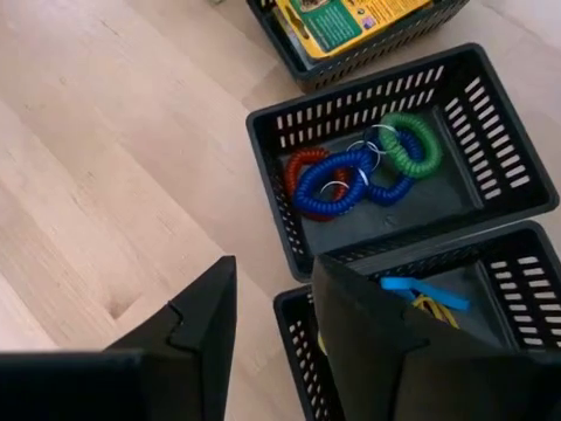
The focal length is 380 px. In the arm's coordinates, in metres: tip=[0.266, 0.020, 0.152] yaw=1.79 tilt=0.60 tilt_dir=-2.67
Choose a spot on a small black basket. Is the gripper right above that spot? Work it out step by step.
Small black basket: pixel (527, 302)
Where the gripper would land: (295, 283)
Error right in the picture ≈ 0.138 m
Error up in the picture ≈ -0.010 m
Picture right, in the arm's axes = (cos(yaw), sin(yaw)) = (cos(1.79), sin(1.79)) = (-0.217, 0.976)
Picture up, in the arm's axes = (-sin(yaw), cos(yaw)) = (-0.976, -0.217)
Move = error right × picture right + error up × picture up = 0.138 × (-0.217, 0.976) + (-0.010) × (-0.976, -0.217) = (-0.020, 0.137) m
Target = tip + move = (0.266, 0.020) + (-0.020, 0.137) = (0.246, 0.157) m
Distance to move = √((-0.020)² + 0.137²) = 0.138 m
Lined up (within 0.02 m)? 0.138 ≥ 0.02, so no
